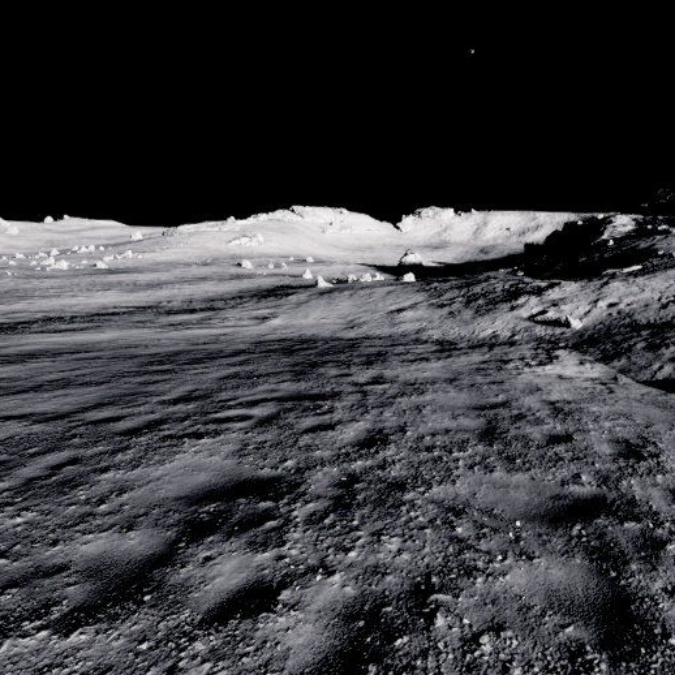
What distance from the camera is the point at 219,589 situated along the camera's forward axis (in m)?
3.74

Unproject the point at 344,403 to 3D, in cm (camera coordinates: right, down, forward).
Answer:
(16, 142, 913)

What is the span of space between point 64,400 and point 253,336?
10.7 m

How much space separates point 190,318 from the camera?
87.5 feet

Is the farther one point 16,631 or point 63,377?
point 63,377

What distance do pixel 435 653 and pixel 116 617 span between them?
8.18ft

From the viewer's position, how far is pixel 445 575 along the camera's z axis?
3901mm

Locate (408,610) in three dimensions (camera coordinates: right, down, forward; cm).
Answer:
(58, 221, 349)

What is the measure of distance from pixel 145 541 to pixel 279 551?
4.65 ft

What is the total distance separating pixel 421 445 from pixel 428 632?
3764 mm

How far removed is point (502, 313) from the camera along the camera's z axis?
22.4 m

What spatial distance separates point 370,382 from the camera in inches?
434

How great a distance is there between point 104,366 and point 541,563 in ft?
42.5

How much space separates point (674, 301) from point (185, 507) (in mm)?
23791

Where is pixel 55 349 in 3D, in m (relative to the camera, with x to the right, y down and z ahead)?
(-10.99, 0.46, 16.33)

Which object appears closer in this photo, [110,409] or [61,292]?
[110,409]

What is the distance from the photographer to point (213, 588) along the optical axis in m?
3.76

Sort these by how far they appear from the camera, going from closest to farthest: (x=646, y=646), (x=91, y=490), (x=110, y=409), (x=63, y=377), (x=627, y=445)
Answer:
(x=646, y=646), (x=91, y=490), (x=627, y=445), (x=110, y=409), (x=63, y=377)

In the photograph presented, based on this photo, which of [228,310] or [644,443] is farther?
[228,310]

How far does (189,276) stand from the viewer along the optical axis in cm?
5568

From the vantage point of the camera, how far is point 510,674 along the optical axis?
2.94 meters

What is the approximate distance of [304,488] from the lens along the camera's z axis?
552 cm

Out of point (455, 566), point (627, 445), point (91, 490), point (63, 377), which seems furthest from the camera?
point (63, 377)
